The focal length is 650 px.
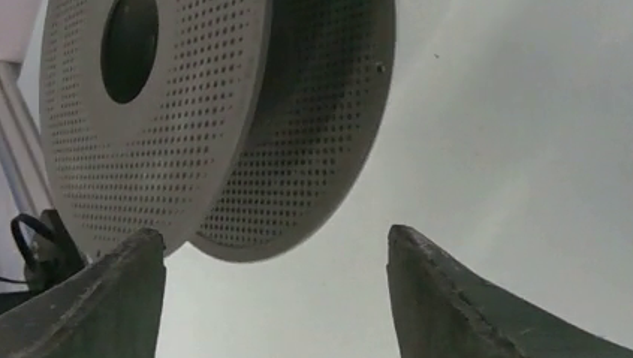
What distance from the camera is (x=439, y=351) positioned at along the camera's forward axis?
4.11 inches

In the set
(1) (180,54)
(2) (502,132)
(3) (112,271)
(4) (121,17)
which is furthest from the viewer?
(4) (121,17)

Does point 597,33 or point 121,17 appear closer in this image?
point 597,33

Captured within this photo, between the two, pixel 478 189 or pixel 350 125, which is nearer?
pixel 478 189

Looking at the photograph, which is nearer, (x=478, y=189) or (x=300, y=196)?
(x=478, y=189)

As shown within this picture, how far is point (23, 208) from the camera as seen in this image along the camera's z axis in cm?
53.9

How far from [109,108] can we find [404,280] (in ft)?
0.652

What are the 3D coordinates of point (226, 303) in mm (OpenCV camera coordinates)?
(-46, 63, 327)

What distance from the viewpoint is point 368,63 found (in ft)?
0.856

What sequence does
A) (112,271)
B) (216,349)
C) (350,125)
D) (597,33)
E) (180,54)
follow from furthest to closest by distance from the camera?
1. (216,349)
2. (350,125)
3. (180,54)
4. (597,33)
5. (112,271)

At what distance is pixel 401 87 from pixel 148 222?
0.372 feet

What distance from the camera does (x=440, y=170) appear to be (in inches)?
9.35

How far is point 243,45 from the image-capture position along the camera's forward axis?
0.216 metres

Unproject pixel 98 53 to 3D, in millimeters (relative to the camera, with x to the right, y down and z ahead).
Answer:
(-105, -60, 301)

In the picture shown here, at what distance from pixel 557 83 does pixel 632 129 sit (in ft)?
0.090

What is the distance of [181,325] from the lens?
1.167 ft

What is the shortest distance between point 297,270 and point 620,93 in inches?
6.01

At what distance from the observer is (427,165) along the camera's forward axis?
0.242m

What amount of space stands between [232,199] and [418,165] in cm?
10.2

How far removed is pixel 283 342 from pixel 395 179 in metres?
0.097

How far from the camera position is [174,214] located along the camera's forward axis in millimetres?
242

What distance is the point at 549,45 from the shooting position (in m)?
0.209

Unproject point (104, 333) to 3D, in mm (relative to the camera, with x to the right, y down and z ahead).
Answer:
(-32, 23, 95)
